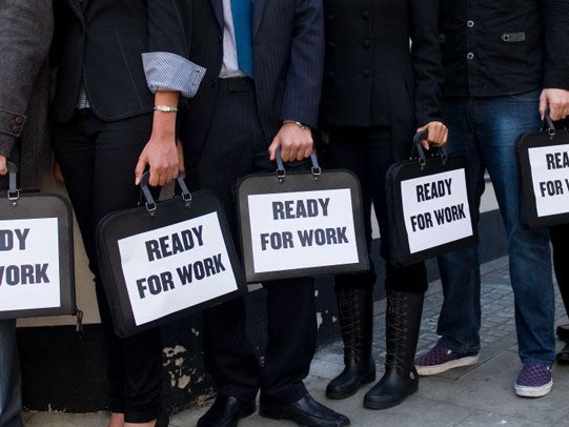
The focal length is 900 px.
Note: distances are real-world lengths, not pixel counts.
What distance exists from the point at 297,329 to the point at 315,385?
0.59 m

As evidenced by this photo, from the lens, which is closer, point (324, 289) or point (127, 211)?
point (127, 211)

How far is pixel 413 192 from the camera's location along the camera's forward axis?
3347 mm

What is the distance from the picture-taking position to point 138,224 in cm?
278

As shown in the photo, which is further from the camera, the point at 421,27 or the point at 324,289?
the point at 324,289

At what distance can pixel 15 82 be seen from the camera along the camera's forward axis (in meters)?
2.73

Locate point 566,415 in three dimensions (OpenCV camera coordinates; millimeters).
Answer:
(1067, 763, 3465)

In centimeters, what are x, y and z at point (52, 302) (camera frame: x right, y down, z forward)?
(-69, 26, 272)

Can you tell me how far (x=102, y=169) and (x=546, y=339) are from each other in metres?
1.96

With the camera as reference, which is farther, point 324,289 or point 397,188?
point 324,289

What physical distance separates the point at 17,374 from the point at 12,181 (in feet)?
2.28

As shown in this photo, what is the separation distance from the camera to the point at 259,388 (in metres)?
3.47

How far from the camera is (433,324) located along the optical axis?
4.85 metres

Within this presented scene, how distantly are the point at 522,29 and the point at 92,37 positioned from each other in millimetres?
1683

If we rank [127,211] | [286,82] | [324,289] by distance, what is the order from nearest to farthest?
[127,211] → [286,82] → [324,289]

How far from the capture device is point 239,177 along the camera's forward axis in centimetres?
320

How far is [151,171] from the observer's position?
2.86m

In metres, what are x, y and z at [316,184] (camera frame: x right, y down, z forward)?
(0.11, -0.10, 3.17)

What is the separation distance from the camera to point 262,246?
3.08 metres

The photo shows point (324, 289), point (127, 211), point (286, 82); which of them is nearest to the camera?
point (127, 211)

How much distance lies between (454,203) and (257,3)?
3.61 feet

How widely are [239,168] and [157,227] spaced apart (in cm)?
52

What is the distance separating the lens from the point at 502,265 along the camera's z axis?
6449mm
